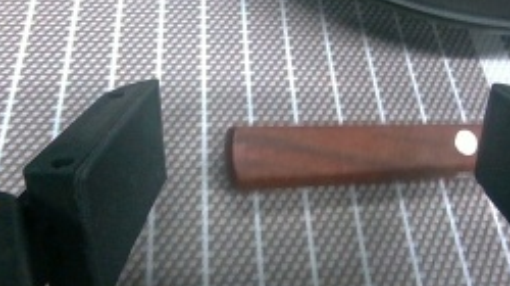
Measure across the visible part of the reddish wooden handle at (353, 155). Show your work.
True span ≈ 1.5 cm
Opposite edges: (353, 125), (354, 182)
Span in pixels = √((354 − 353)² + (182 − 125)²) = 57 px
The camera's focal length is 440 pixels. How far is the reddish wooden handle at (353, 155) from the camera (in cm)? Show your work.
Depth = focal length × true span ÷ span in pixels = 440 × 1.5 ÷ 57 = 11.6 cm
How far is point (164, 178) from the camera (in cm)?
11.1
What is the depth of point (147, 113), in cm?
8.6
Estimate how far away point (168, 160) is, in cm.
11.6
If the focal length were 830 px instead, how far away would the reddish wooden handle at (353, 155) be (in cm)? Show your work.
Depth = focal length × true span ÷ span in pixels = 830 × 1.5 ÷ 57 = 21.8 cm
